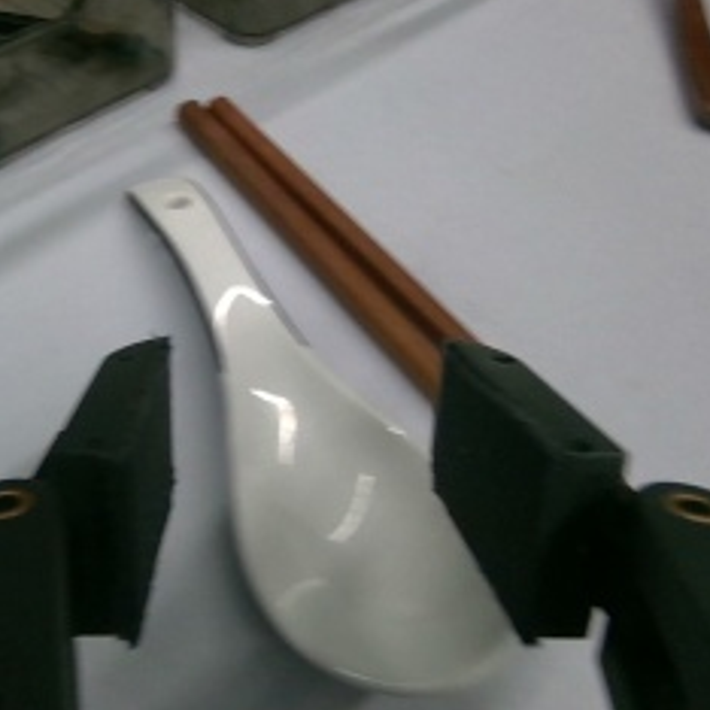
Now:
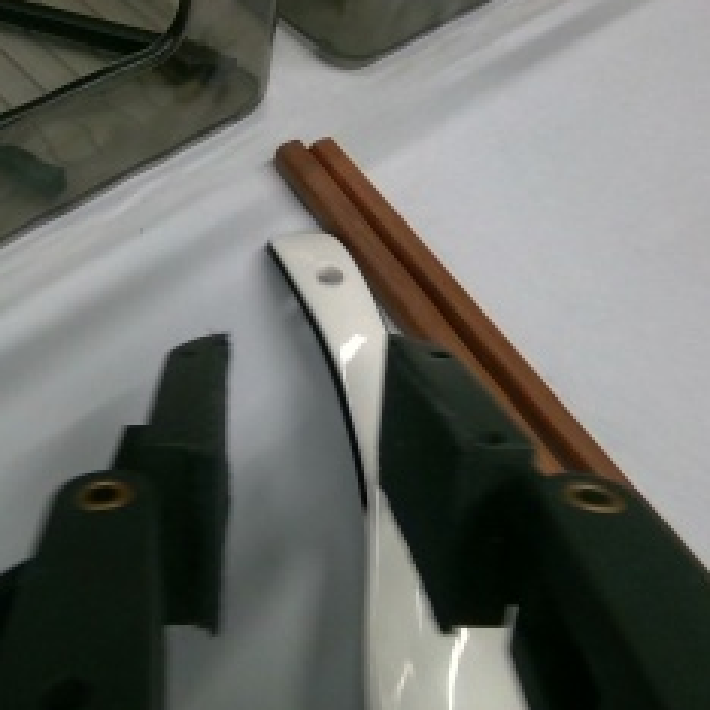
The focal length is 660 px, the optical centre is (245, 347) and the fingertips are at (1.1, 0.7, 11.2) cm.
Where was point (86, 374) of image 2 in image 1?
[19, 290]
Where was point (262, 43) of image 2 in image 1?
[162, 19]
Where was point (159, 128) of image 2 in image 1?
[78, 95]
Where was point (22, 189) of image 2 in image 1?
out of view
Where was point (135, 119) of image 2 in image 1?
[54, 85]
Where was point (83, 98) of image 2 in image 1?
out of view
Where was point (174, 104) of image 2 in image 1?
[90, 74]
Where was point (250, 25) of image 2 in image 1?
[146, 1]
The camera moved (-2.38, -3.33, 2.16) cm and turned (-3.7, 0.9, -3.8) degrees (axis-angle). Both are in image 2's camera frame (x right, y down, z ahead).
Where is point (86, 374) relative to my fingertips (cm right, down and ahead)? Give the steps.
Same point in image 1: (19, 290)
Lens distortion: small
Without the rotation = (19, 290) rotated by (3.7, -0.9, 3.8) degrees = (11, 231)
Disparity in y = 231 − 374 = -143 px
Pixels from centre = 231 − 347 = -116 px
Depth = (focal length × move down − pixels from centre × move ahead) / disparity = (660 × (-3.33) − (-116) × 2.16) / (-143) = (-2197.8 − (-250.56)) / (-143) = -1947.24 / (-143) = 13.6 cm
Right of the camera = (x − centre x) × depth / focal length = (86 − 245) × 13.6 / 660 = -3.3 cm
Down from the camera = (y − centre y) × depth / focal length = (374 − 347) × 13.6 / 660 = 0.6 cm
From the fingertips = (right, down, depth) − fingertips = (-3.3, 0.6, 13.6) − (1.1, 0.7, 11.2) = (-4.4, -0.1, 2.4) cm
Between the fingers? no
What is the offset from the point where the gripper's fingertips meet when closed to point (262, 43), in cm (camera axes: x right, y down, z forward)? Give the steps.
Same point in image 1: (162, 19)
Lens distortion: small
Without the rotation = (162, 19) rotated by (3.7, -0.9, 3.8) degrees = (173, -42)
Disparity in x = 173 − 262 = -89 px
Pixels from centre = 173 − 245 = -72 px
Depth = (focal length × move right − pixels from centre × move ahead) / disparity = (660 × (-2.38) − (-72) × 2.16) / (-89) = (-1570.8 − (-155.52)) / (-89) = -1415.28 / (-89) = 15.9 cm
Right of the camera = (x − centre x) × depth / focal length = (262 − 245) × 15.9 / 660 = 0.4 cm
Down from the camera = (y − centre y) × depth / focal length = (43 − 347) × 15.9 / 660 = -7.3 cm
From the fingertips = (right, down, depth) − fingertips = (0.4, -7.3, 15.9) − (1.1, 0.7, 11.2) = (-0.7, -8.0, 4.7) cm
Between the fingers? no
